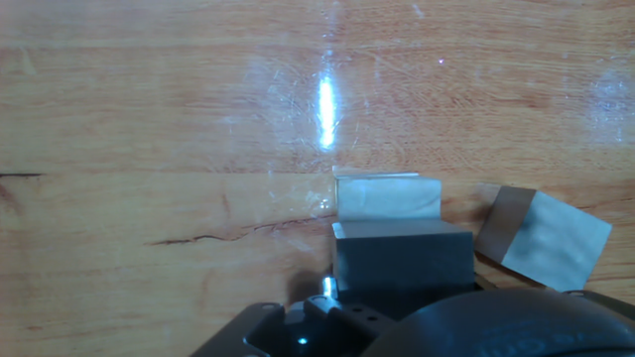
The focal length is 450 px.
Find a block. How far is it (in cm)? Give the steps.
Position in the image: (541, 237)
Opposite edges: (525, 275), (559, 201)
Apparent span = sqrt((559 - 525)^2 + (275 - 201)^2) = 81 px
Physical span ≈ 5.6 cm
Distance from the camera = focal length * physical span / apparent span = 450 * 5.6 / 81 = 31.1 cm
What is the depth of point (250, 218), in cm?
37.0
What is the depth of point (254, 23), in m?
0.363
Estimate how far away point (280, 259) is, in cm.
37.2
